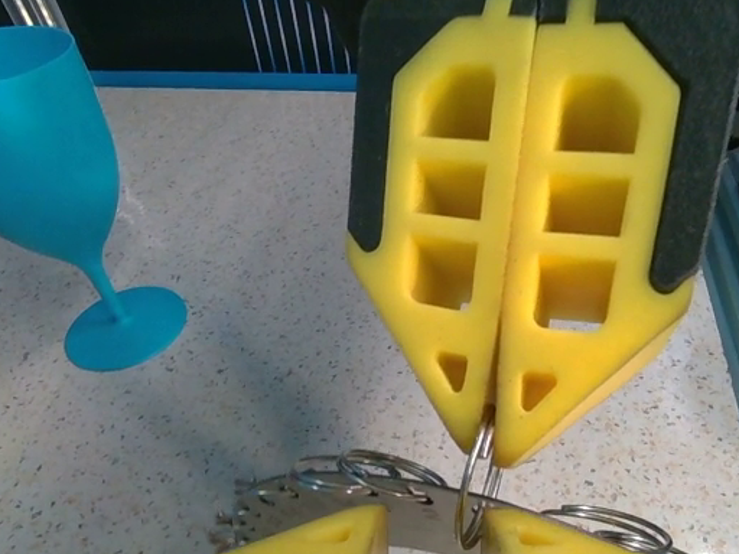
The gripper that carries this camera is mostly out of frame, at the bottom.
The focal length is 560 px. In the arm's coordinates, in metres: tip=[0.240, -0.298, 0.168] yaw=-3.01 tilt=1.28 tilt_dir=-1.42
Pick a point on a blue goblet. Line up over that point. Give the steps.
Blue goblet: at (51, 146)
Where the gripper would land: below the picture
Gap right in the picture ≈ -0.170 m
Gap up in the picture ≈ 0.186 m
Picture right, in the arm's axes = (cos(yaw), sin(yaw)) = (cos(-3.01), sin(-3.01)) = (-0.991, -0.131)
Picture up, in the arm's axes = (-sin(yaw), cos(yaw)) = (0.131, -0.991)
Move = gap right × picture right + gap up × picture up = -0.170 × (-0.991, -0.131) + 0.186 × (0.131, -0.991) = (0.193, -0.162) m
Goal = tip + move = (0.240, -0.298) + (0.193, -0.162) = (0.433, -0.460) m
Distance to move = √(0.193² + (-0.162)²) = 0.252 m
Lined up before the move (within 0.02 m)? 0.252 ≥ 0.02, so no
